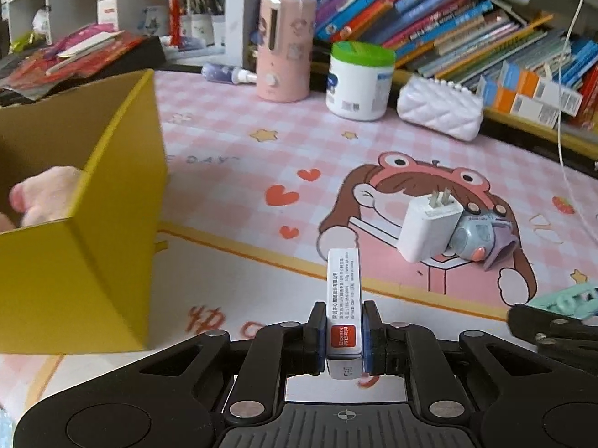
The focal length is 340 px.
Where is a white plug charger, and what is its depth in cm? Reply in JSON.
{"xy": [432, 228], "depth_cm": 26.6}
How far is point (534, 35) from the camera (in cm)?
46.3
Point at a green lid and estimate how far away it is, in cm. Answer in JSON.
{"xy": [364, 54], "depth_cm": 42.2}
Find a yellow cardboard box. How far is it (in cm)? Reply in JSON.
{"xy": [87, 241], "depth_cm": 12.6}
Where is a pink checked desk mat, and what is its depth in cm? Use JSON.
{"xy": [265, 168], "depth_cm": 36.0}
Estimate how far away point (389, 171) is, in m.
0.390
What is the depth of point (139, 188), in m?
0.224
